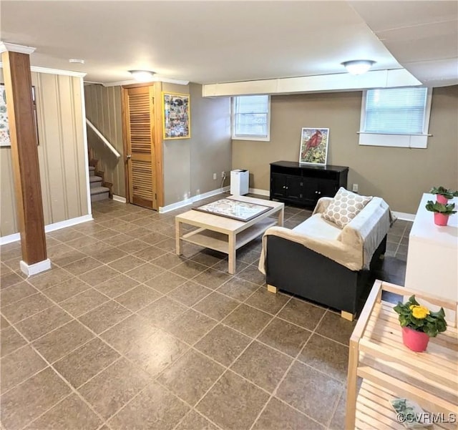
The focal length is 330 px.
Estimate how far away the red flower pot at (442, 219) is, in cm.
233.4
